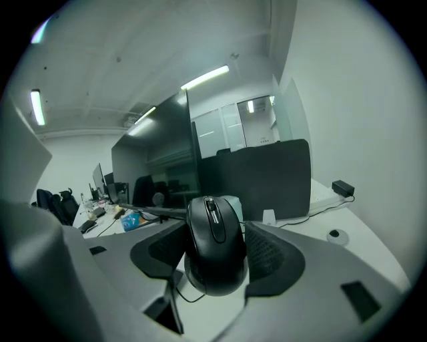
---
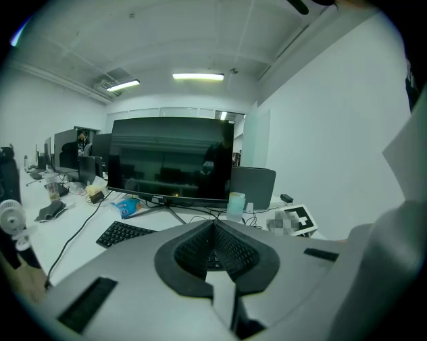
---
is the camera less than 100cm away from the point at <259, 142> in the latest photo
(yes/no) no
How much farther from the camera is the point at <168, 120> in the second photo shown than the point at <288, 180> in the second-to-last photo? 22.3cm
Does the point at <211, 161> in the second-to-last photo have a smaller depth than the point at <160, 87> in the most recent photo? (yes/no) yes
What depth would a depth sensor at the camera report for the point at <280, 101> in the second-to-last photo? ~237.2cm
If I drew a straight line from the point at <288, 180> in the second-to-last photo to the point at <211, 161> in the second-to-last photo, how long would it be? ~26.3cm
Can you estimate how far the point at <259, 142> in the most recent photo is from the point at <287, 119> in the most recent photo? ~118.8cm
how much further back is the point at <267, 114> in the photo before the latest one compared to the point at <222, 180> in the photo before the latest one ~278.1cm
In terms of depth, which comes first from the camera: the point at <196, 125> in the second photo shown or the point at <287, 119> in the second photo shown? the point at <196, 125> in the second photo shown
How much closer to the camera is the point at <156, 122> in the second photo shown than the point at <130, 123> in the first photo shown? 342.3cm
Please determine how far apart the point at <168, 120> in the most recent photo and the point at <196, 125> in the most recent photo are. ~16.5cm
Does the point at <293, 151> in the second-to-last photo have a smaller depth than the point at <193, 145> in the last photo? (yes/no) yes
